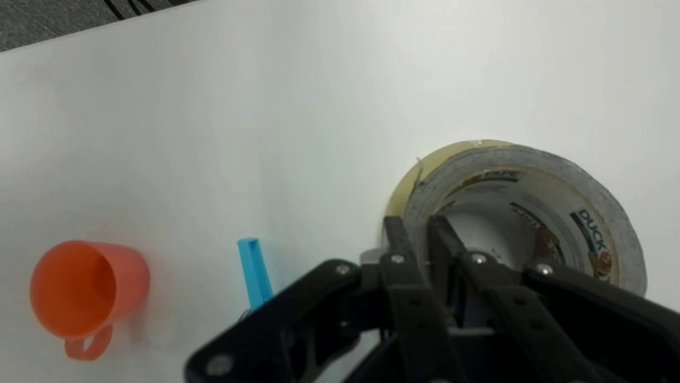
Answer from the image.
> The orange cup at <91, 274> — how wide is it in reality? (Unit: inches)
Roughly 2.2 inches
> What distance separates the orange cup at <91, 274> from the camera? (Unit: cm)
Roughly 25.5 centimetres
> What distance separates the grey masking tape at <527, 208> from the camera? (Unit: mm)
Roughly 201 millimetres
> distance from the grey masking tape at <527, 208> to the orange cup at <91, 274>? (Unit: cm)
Roughly 26.9 centimetres
